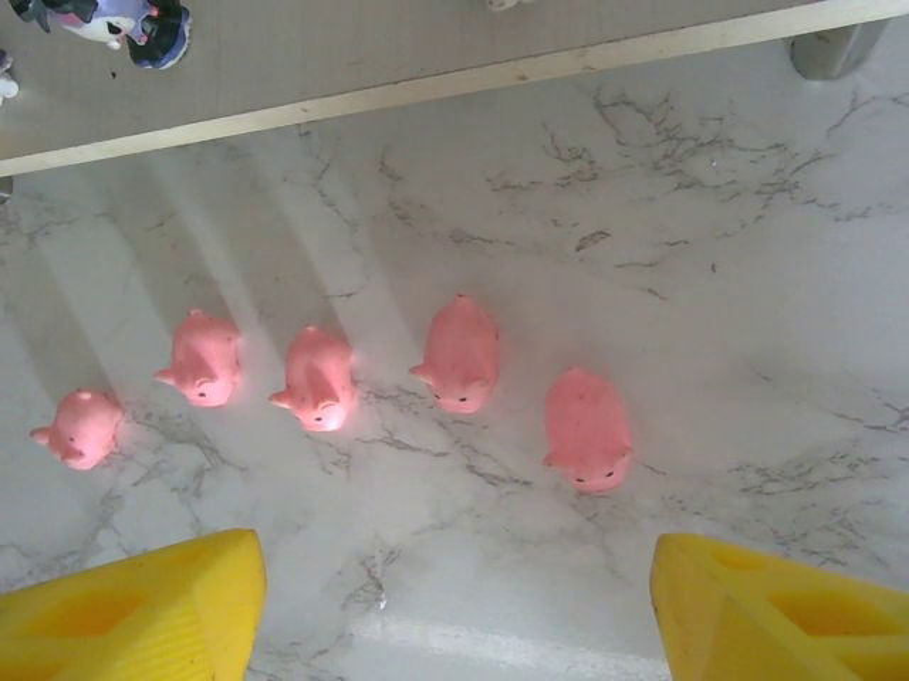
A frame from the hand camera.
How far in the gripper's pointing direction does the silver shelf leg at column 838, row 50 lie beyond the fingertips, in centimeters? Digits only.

15.2

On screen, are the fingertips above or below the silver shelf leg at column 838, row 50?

below

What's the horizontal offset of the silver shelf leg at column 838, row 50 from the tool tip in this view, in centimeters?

13.3 to the right

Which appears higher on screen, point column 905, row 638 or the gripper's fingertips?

the gripper's fingertips

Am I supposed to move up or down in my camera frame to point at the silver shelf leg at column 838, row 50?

up

